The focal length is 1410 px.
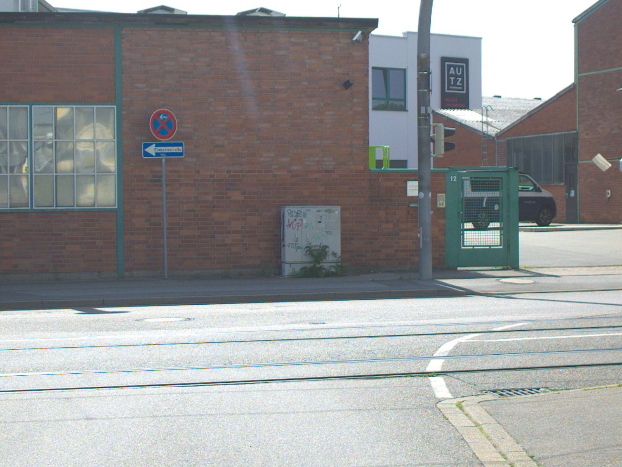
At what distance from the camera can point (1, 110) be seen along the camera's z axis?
87.3ft

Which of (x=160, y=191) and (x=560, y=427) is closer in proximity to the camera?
(x=560, y=427)

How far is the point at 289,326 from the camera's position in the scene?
15.8 meters

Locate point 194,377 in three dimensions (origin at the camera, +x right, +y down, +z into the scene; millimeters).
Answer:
(-944, 1164, 11482)

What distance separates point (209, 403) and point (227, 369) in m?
1.92

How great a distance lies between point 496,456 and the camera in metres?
8.02

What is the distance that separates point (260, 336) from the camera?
14.5 m

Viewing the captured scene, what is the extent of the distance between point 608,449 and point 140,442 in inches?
107

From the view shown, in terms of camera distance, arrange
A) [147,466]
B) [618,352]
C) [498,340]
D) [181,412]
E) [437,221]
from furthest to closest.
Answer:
[437,221] > [498,340] > [618,352] > [181,412] > [147,466]

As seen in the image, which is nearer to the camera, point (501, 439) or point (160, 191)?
point (501, 439)

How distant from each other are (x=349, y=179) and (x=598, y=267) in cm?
562

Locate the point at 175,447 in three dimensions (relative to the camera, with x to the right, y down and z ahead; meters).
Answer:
(-0.79, 1.24, 8.26)

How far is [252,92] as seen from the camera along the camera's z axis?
27.7 m

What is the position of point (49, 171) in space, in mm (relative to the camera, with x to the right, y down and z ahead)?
(-4983, -1171, 26813)

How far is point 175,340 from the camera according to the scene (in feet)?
46.5

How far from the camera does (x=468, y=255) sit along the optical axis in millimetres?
28863

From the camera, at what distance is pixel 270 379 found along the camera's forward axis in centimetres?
1123

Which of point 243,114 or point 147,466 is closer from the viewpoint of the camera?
point 147,466

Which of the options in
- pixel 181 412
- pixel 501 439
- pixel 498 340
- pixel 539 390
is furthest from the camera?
pixel 498 340

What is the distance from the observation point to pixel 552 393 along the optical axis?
1033 cm

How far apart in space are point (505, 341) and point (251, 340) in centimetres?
251

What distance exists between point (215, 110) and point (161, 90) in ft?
3.68

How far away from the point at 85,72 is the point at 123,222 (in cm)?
296
